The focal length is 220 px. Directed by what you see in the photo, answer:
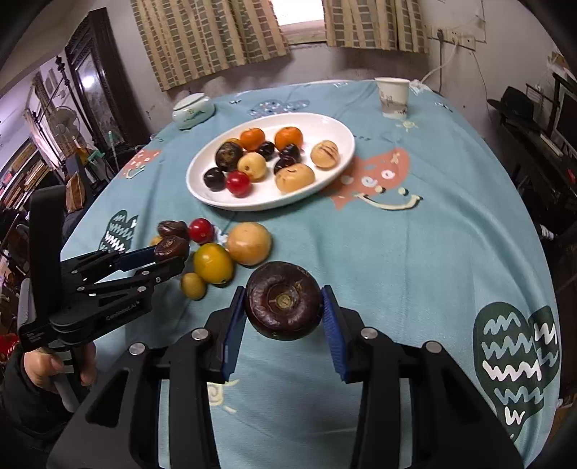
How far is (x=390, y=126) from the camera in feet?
1.107

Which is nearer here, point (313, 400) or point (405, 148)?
point (313, 400)

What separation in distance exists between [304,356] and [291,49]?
4.104 feet

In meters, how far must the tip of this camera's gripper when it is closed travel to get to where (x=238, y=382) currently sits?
0.096

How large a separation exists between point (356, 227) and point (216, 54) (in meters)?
1.187

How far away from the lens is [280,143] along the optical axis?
0.315 m

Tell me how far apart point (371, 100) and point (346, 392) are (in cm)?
57.1

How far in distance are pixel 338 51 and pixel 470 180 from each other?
3.353 ft

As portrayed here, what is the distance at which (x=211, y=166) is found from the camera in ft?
1.144

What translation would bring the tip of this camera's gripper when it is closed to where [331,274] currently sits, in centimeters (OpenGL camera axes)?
(4.0, 0.1, -6.8)

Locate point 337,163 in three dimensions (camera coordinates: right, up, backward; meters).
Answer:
(0.069, 0.096, -0.282)

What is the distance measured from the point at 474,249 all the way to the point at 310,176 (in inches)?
7.86

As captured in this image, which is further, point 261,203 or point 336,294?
point 261,203

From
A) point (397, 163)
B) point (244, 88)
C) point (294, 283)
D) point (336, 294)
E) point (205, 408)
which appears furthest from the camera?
point (244, 88)

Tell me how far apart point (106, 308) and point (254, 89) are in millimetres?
1318

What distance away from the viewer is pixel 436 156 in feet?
0.829

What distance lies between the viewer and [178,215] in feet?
1.009

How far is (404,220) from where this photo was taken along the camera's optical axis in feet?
0.686

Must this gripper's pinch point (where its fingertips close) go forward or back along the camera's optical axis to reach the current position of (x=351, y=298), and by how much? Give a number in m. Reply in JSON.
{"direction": "forward", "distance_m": 0.049}

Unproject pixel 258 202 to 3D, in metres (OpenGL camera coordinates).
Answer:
(-0.028, 0.035, -0.231)

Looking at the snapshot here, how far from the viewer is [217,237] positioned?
0.838ft

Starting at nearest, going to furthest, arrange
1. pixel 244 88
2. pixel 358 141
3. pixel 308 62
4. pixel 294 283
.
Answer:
1. pixel 294 283
2. pixel 358 141
3. pixel 308 62
4. pixel 244 88

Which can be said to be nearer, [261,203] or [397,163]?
[261,203]

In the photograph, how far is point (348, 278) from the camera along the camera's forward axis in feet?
0.625

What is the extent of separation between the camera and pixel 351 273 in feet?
0.633

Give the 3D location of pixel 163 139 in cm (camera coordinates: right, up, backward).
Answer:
(-38.3, 30.1, -57.3)

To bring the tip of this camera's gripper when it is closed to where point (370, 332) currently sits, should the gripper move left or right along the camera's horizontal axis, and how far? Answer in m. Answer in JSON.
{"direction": "right", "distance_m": 0.032}
